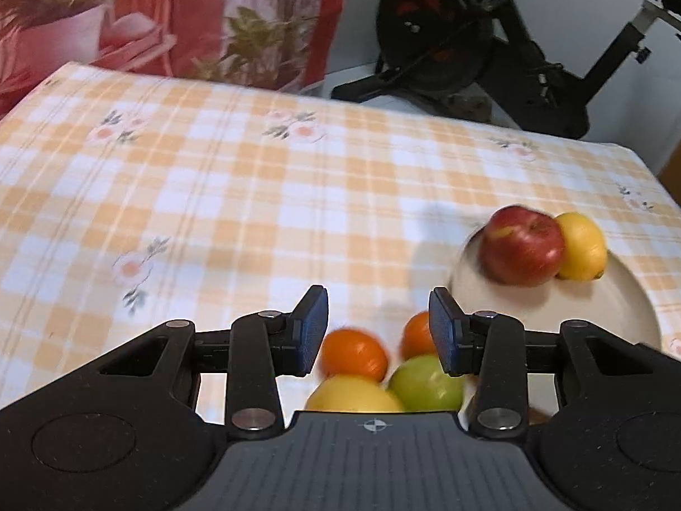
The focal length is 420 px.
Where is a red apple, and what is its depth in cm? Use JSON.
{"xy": [522, 243], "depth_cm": 28.7}
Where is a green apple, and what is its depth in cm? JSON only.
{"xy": [420, 382], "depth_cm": 20.7}
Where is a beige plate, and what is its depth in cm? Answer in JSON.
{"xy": [612, 301], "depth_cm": 32.7}
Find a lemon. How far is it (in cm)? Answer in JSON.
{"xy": [584, 261], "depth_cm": 30.8}
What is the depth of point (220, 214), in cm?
31.5
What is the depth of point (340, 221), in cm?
34.1
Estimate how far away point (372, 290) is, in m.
0.30
